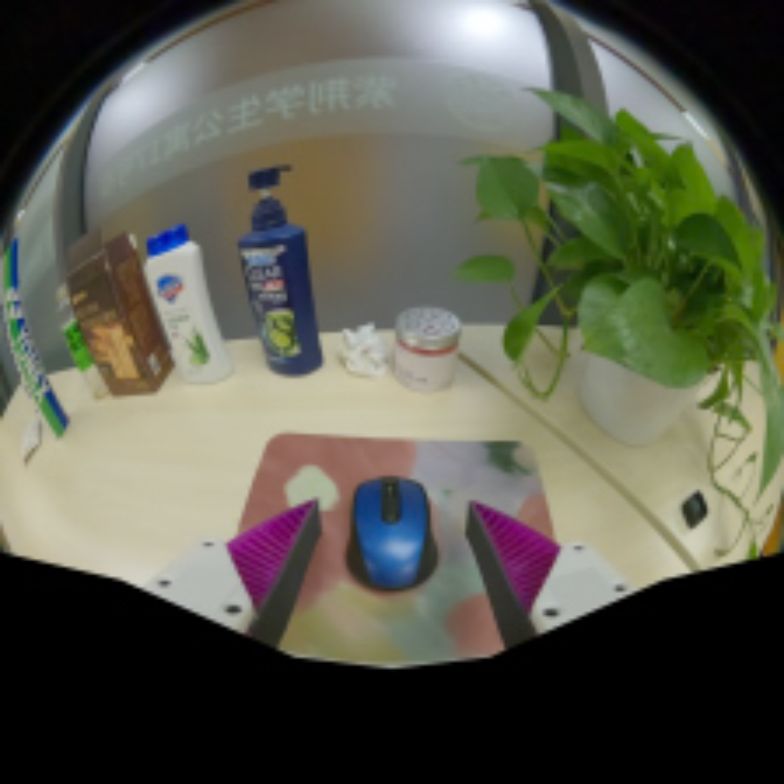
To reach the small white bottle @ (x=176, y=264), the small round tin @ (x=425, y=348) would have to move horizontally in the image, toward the left.
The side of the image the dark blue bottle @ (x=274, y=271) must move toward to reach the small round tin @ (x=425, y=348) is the right.
